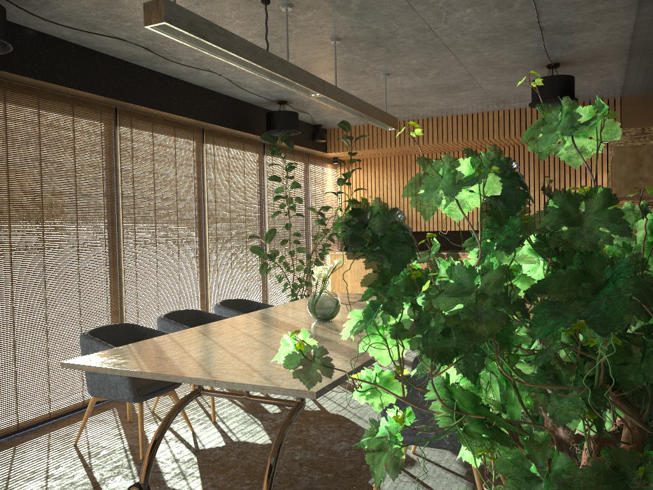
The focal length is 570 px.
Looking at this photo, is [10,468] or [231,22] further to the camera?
[231,22]

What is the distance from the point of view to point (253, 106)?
312 inches

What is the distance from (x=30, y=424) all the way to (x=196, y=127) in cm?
388

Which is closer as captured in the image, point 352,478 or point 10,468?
point 352,478

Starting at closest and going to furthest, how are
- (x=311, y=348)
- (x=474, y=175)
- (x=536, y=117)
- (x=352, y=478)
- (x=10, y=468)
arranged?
(x=474, y=175), (x=311, y=348), (x=352, y=478), (x=10, y=468), (x=536, y=117)

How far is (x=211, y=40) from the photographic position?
346 cm

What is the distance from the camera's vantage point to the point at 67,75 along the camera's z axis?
16.8 ft

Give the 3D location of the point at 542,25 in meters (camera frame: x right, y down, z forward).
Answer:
(1.92, -1.95, 5.02)

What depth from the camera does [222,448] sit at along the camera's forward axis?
14.8 feet

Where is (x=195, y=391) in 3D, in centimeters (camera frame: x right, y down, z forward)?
(-93, 103, 400)

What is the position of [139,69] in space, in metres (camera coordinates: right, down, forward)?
(-1.96, -1.85, 5.96)

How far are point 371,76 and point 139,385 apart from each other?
13.9ft

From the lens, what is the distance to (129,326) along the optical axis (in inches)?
199

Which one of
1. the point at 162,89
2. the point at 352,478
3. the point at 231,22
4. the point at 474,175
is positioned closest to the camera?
the point at 474,175

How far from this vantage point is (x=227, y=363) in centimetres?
345

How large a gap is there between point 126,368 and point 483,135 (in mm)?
7063

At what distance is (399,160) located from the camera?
10.6m

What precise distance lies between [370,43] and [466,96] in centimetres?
277

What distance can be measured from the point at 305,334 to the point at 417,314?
1.12ft

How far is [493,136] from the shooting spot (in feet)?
29.1

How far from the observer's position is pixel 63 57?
16.7 ft

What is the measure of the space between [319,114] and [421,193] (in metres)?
8.14
